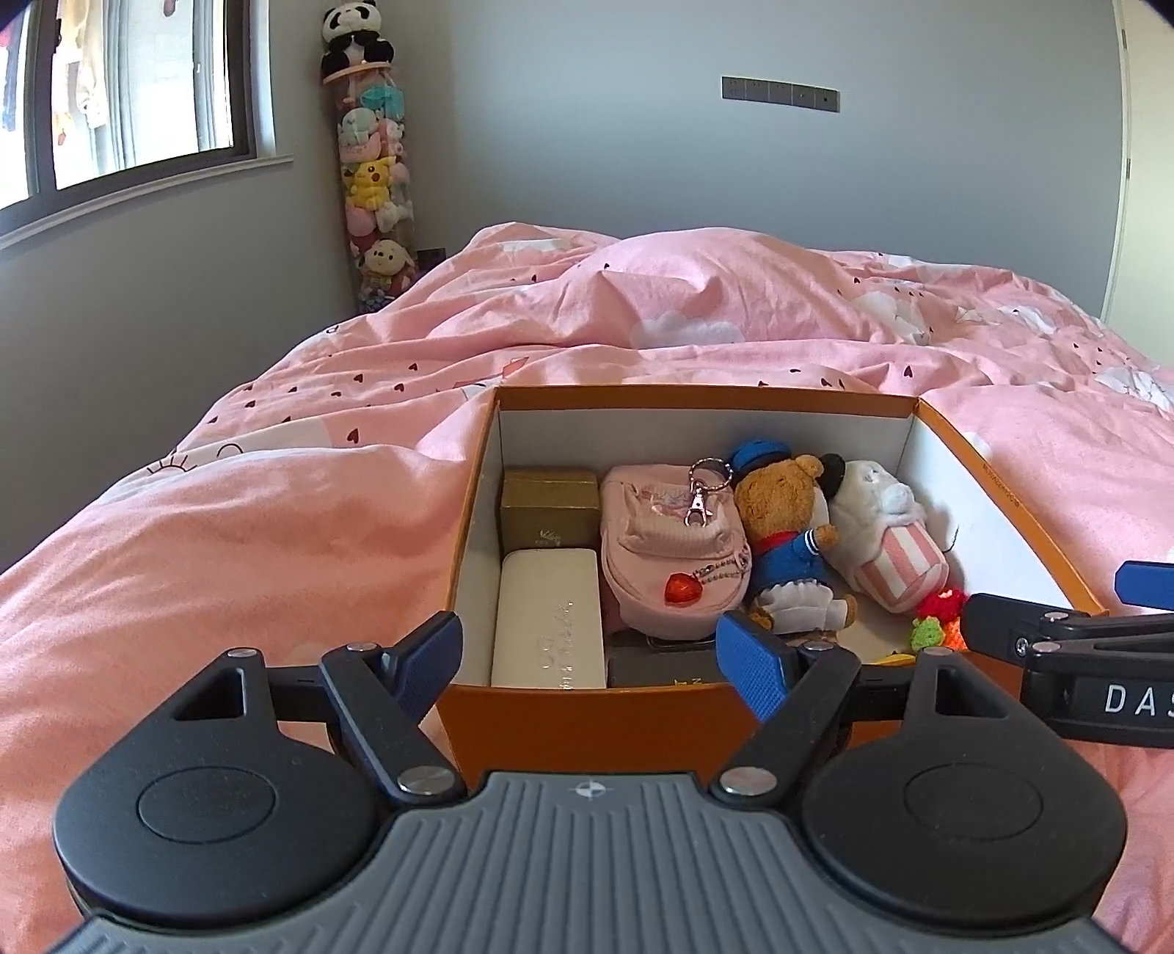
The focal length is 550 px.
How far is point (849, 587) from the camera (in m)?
0.336
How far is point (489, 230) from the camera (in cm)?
107.3
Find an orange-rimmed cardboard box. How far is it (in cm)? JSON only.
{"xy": [996, 548], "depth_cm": 25.7}
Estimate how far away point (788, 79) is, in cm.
146.0
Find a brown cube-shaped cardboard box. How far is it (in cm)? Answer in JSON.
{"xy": [548, 505], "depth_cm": 32.3}
